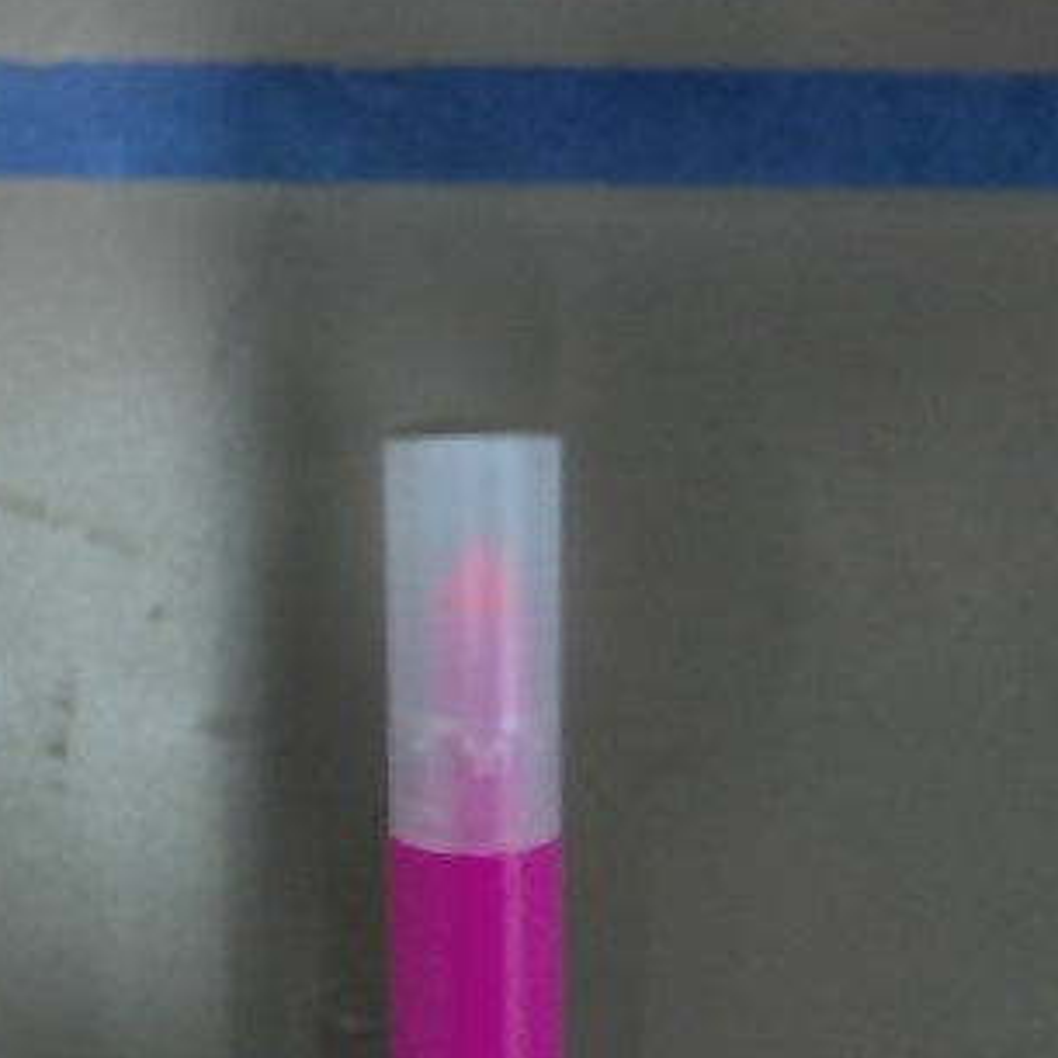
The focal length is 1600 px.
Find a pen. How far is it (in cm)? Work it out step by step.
Position in the image: (473, 525)
Opposite edges: (393, 983), (560, 983)
Span in the image = 560 - 393 = 167 px
Physical span ~ 1.5 cm
Distance = focal length * physical span / span in the image = 1600 * 1.5 / 167 = 14.4 cm
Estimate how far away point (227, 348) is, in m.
0.147
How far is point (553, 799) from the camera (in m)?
0.145
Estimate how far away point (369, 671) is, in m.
0.154
